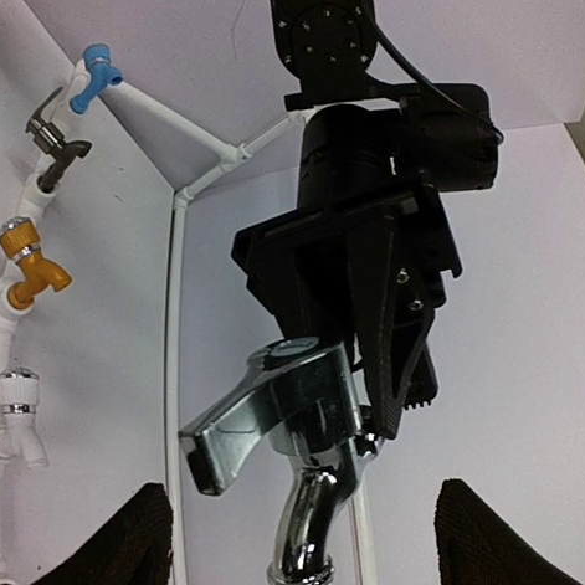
The shiny silver faucet lies roughly 29 mm from the fingertips.
